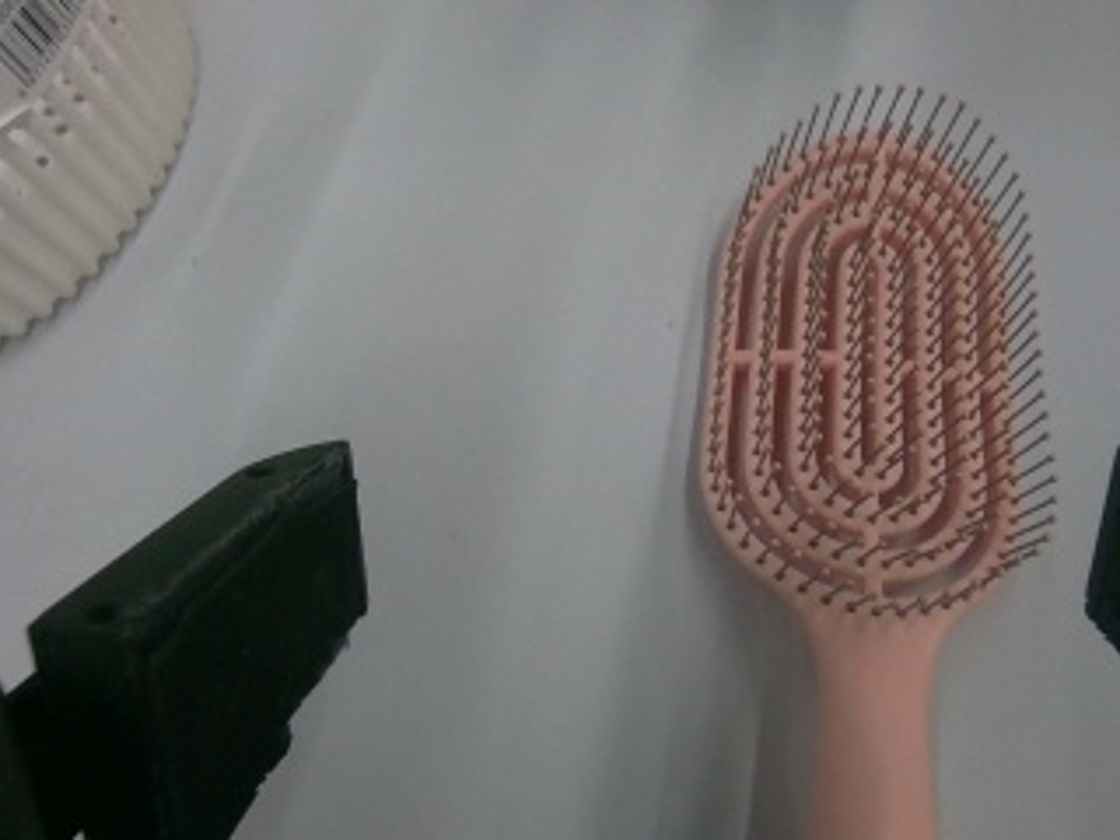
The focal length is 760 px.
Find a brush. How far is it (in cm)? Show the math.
Pixel: (873, 376)
Edges: (698, 463), (1051, 463)
Apparent span = 1051 − 698 = 353 px
True span ≈ 8.2 cm
Depth = focal length × true span ÷ apparent span = 760 × 8.2 ÷ 353 = 17.7 cm
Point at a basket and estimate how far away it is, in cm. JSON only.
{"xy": [22, 176], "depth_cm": 16.6}
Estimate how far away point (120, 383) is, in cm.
18.9
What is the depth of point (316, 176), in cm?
21.2
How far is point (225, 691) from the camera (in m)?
0.07
